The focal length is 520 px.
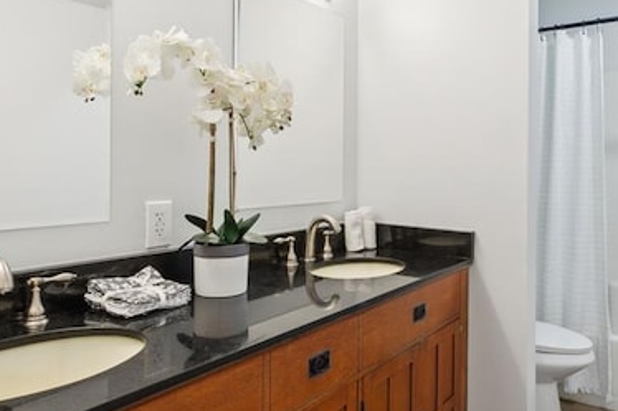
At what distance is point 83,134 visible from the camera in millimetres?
1441

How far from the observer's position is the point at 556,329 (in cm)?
254

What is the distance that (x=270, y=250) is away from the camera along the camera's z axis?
1993 millimetres

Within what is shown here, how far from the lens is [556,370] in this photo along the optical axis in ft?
7.39

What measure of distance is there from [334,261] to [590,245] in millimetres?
1535

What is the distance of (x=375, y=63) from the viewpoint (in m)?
2.34

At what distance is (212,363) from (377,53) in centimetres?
172

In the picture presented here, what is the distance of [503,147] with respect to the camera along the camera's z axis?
1.98 m

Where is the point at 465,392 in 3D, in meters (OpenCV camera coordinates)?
(0.63, 0.74, 2.08)

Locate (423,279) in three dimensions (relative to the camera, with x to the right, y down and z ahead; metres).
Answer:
(0.38, 0.24, 1.70)

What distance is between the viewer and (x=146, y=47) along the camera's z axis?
4.41ft

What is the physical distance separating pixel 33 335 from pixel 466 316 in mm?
1518

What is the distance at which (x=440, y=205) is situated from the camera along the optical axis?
2.18 metres

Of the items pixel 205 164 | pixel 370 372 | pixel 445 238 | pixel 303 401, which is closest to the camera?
pixel 303 401

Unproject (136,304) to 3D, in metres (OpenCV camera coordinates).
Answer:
(-0.40, 0.23, 1.32)

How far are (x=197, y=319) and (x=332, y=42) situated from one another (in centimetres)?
144

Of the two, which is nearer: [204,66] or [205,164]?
[204,66]

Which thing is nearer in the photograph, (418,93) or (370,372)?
(370,372)

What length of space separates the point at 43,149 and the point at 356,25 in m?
1.50

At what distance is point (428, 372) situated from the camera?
1.79 metres

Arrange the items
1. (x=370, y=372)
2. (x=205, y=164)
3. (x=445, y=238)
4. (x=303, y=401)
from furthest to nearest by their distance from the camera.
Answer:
(x=445, y=238) > (x=205, y=164) > (x=370, y=372) > (x=303, y=401)

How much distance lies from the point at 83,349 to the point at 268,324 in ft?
1.29
